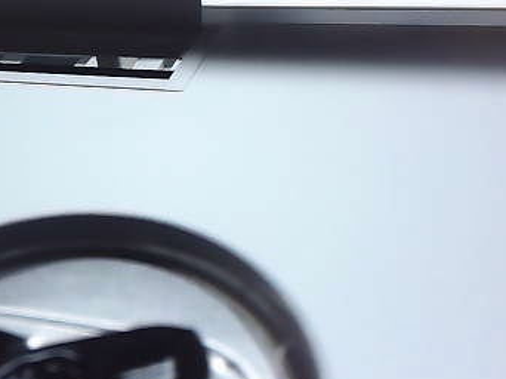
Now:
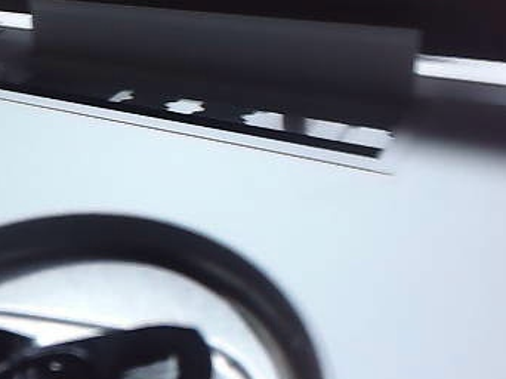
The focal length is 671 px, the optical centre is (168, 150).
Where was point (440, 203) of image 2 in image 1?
[224, 109]
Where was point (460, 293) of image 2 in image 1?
[238, 178]
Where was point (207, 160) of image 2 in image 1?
[11, 101]
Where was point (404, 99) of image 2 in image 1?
[195, 28]
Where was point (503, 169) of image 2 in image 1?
[279, 74]
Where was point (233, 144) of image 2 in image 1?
[36, 83]
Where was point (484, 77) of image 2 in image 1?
[265, 1]
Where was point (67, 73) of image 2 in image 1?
out of view
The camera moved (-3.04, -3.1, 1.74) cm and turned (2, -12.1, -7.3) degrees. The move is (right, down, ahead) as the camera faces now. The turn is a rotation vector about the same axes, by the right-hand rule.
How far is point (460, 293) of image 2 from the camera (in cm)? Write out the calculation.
In image 1: (238, 178)
Lens distortion: small
Without the rotation = (238, 178) rotated by (-2, 12.1, 7.3) degrees = (381, 222)
Shift in x = 381 - 460 = -79 px
Pixels from centre = 381 - 168 = 213 px
Depth = (focal length × move right - pixels from centre × move ahead) / shift = (671 × (-3.04) - 213 × 1.74) / (-79) = (-2039.84 - 370.62) / (-79) = -2410.46 / (-79) = 30.5 cm
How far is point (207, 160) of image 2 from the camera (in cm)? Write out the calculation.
In image 1: (11, 101)
Lens distortion: small
Without the rotation = (11, 101) rotated by (-2, 12.1, 7.3) degrees = (161, 115)
Shift in x = 161 - 207 = -46 px
Pixels from centre = 161 - 168 = -7 px
Depth = (focal length × move right - pixels from centre × move ahead) / shift = (671 × (-3.04) - (-7) × 1.74) / (-46) = (-2039.84 - (-12.18)) / (-46) = -2027.66 / (-46) = 44.1 cm
